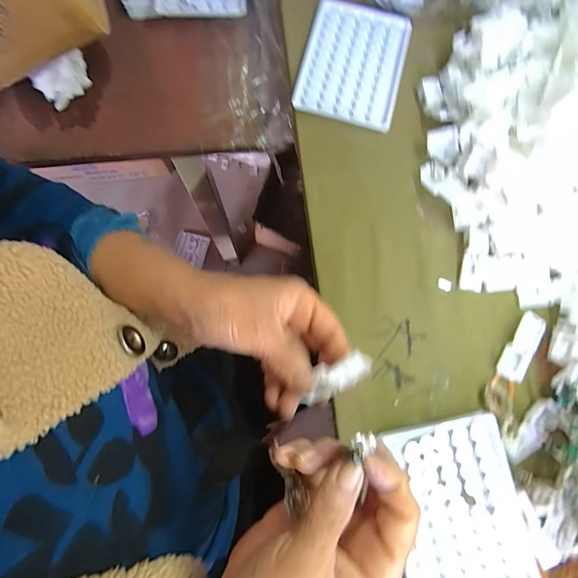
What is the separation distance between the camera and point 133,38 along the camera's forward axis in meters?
0.421

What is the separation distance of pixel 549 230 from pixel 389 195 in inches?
5.41

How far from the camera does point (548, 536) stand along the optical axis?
0.286m

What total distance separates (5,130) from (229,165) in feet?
2.665

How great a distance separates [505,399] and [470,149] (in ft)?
0.720

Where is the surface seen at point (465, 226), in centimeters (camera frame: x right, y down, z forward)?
(15.7, -5.6, 33.0)

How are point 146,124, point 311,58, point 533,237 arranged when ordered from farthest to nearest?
point 146,124, point 311,58, point 533,237

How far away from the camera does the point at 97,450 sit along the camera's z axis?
0.236 m

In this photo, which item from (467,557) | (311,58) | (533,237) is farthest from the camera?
(311,58)

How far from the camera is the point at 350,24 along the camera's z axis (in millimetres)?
370

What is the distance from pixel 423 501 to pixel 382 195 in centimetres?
25.3

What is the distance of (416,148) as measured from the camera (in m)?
0.349

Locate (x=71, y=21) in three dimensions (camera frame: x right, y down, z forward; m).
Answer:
(-0.177, -0.218, 0.307)

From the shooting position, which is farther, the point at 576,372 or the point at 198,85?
the point at 198,85

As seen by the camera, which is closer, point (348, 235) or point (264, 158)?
point (348, 235)

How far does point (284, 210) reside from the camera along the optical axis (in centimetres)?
91.6

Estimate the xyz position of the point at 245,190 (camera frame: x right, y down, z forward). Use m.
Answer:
(-0.128, -0.298, 1.128)

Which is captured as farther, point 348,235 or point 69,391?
point 348,235

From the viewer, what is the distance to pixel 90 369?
0.776 ft

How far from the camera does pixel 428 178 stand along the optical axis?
341 millimetres

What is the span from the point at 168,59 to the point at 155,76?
0.080 ft

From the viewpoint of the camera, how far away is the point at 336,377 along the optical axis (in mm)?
264

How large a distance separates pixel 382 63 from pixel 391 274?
0.700 ft
